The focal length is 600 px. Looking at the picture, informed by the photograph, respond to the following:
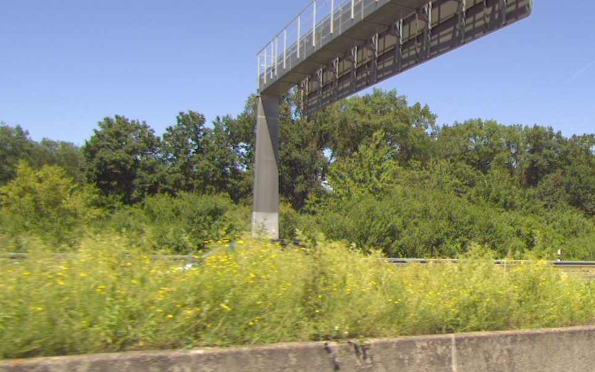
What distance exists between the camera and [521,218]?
37.6 metres

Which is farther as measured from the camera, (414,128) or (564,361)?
(414,128)

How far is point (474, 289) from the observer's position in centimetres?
513

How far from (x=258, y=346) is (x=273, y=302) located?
62cm

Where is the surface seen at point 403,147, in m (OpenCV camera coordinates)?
(13.76, -4.82, 77.39)

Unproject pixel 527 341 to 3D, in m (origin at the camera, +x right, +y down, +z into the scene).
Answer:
(1.89, 1.22, 4.63)

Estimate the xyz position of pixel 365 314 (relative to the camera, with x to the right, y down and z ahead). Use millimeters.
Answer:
(507, 920, 4390)

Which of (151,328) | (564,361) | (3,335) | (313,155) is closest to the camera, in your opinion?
(3,335)

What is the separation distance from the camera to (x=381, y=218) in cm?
2971

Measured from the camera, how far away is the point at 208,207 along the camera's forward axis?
2810 cm

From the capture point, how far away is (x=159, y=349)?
146 inches

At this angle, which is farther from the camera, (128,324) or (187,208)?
(187,208)

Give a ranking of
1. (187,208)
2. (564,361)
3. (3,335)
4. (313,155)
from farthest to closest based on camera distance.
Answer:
(313,155) → (187,208) → (564,361) → (3,335)

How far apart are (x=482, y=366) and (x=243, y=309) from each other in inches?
74.9

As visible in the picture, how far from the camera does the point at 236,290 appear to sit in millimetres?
4470

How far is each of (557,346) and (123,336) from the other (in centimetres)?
342

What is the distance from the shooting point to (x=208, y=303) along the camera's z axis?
425cm

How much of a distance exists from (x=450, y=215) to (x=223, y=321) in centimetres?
2878

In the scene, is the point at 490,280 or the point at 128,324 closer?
the point at 128,324

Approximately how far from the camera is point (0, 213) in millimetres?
24871

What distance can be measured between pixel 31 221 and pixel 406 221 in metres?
16.7

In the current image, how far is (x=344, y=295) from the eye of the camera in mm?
4379

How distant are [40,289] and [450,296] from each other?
298 cm
